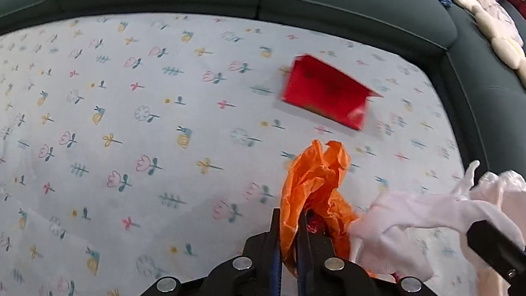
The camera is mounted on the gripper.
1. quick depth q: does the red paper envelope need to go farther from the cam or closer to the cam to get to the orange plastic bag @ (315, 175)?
closer
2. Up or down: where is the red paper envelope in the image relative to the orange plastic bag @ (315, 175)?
up
